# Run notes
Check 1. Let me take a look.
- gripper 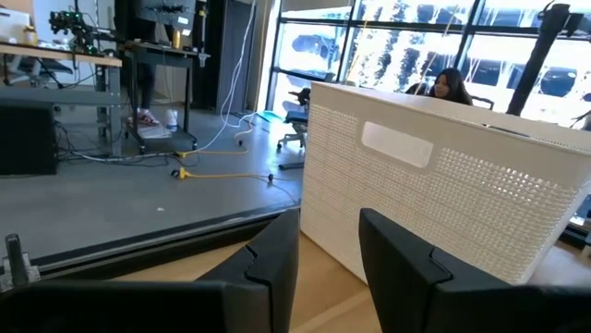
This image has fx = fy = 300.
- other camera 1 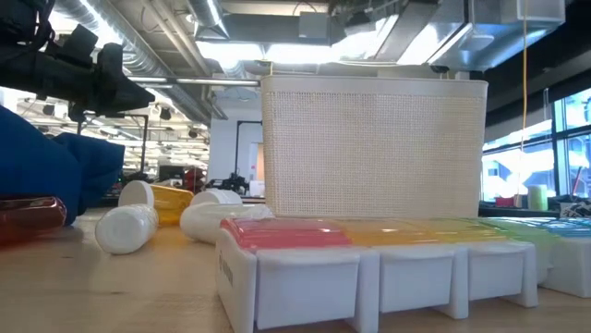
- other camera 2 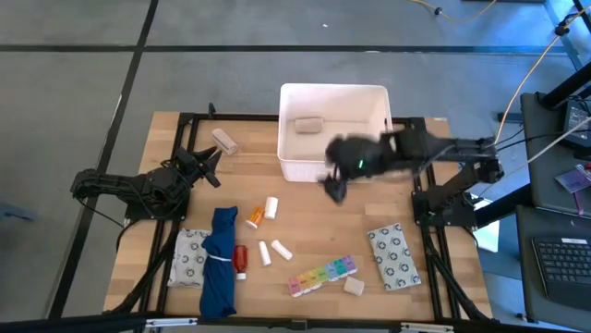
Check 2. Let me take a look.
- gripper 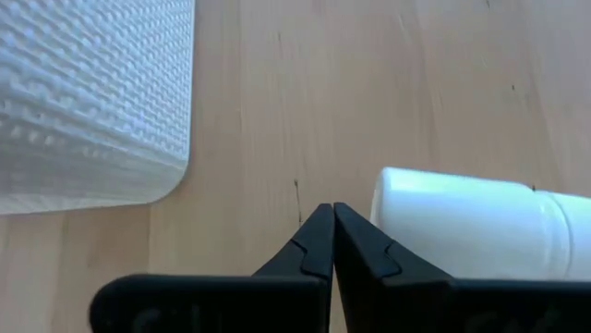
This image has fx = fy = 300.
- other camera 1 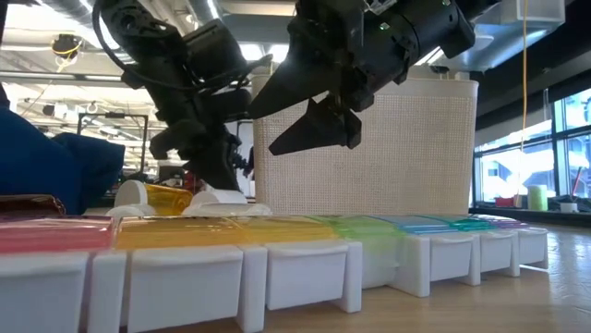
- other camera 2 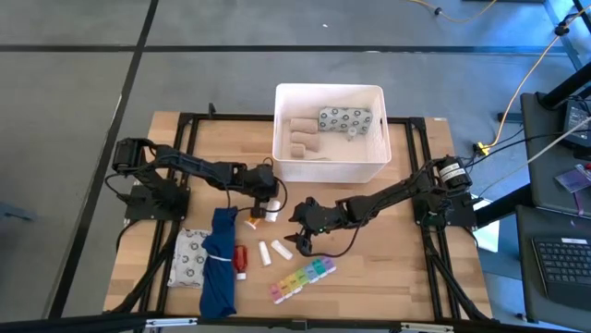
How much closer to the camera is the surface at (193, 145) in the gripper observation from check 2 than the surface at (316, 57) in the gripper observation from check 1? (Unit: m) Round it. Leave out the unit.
4.2
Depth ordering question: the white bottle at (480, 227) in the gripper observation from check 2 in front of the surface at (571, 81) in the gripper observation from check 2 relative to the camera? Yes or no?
yes
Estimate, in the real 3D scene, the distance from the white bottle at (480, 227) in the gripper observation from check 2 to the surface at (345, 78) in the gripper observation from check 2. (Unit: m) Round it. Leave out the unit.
0.1
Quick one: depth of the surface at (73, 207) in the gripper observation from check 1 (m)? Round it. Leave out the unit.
1.8
